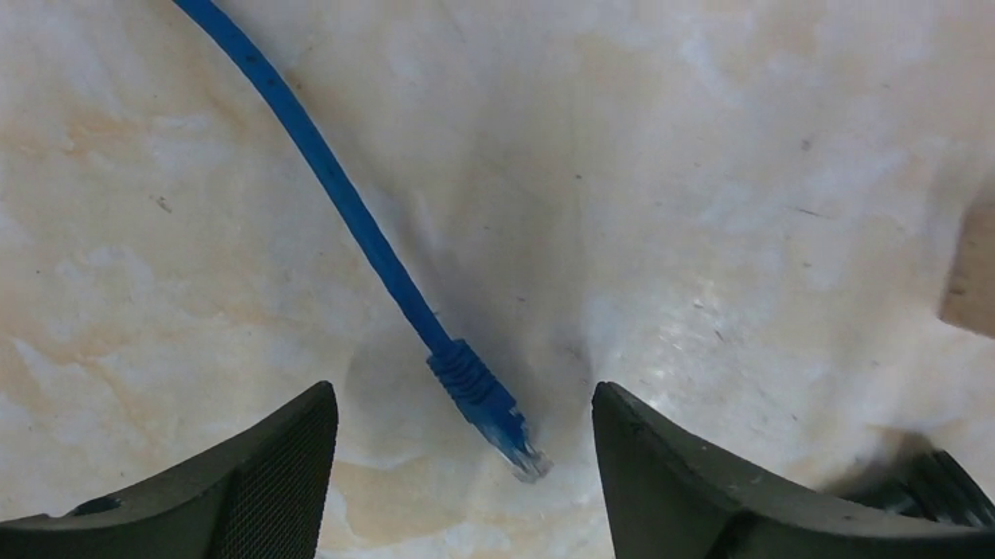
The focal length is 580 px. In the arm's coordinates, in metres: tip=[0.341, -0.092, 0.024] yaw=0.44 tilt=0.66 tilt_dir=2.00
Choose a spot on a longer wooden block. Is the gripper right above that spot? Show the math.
Longer wooden block: pixel (984, 296)
Going straight down, the gripper lands at: (465, 398)
Gap right in the picture ≈ 0.125 m
Gap up in the picture ≈ 0.028 m
Picture right, in the arm's axes = (cos(yaw), sin(yaw)) = (cos(0.44), sin(0.44)) = (0.905, 0.426)
Picture up, in the arm's axes = (-sin(yaw), cos(yaw)) = (-0.426, 0.905)
Move = gap right × picture right + gap up × picture up = 0.125 × (0.905, 0.426) + 0.028 × (-0.426, 0.905) = (0.101, 0.079) m
Target = tip + move = (0.341, -0.092) + (0.101, 0.079) = (0.442, -0.013) m
Length of the move = √(0.101² + 0.079²) = 0.128 m
Lined up (within 0.02 m)? 0.128 ≥ 0.02, so no
